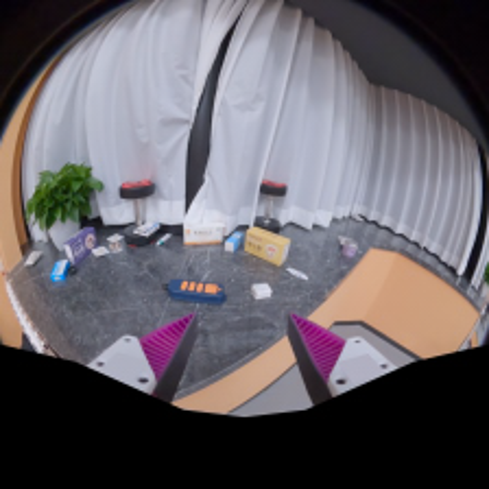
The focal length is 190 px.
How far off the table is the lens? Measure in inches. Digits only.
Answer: 16.1
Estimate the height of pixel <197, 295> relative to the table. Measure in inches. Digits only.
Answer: 1.1
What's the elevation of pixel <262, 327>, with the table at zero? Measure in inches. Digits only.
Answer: 0.0
